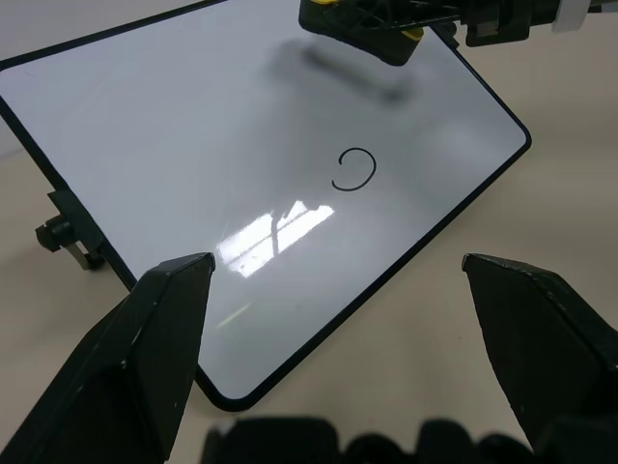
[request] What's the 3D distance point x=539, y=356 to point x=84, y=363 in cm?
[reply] 8.0 centimetres
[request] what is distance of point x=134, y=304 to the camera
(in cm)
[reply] 6.8 centimetres
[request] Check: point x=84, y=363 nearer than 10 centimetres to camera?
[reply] yes
